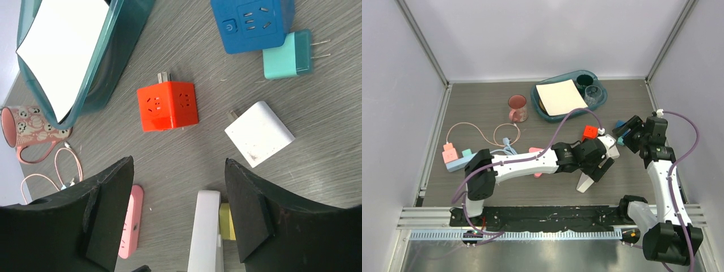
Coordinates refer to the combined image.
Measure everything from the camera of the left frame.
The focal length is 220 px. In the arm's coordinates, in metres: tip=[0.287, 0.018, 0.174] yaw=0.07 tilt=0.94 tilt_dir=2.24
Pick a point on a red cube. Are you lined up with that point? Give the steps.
Red cube: pixel (168, 105)
Spot straight below the gripper: (247, 139)
Error right in the picture ≈ -0.092 m
Error up in the picture ≈ 0.037 m
Picture right, in the arm's axes = (cos(yaw), sin(yaw)) = (cos(0.07), sin(0.07)) = (0.998, 0.070)
Picture up, in the arm's axes = (-sin(yaw), cos(yaw)) = (-0.070, 0.998)
Move = error right * picture right + error up * picture up = -0.092 * (0.998, 0.070) + 0.037 * (-0.070, 0.998) = (-0.094, 0.030) m
Target = tip + move = (0.287, 0.018) + (-0.094, 0.030) = (0.193, 0.048) m
Length of the move = sqrt((-0.094)^2 + 0.030^2) = 0.099 m
Lined up (within 0.02 m)? 0.099 >= 0.02, so no
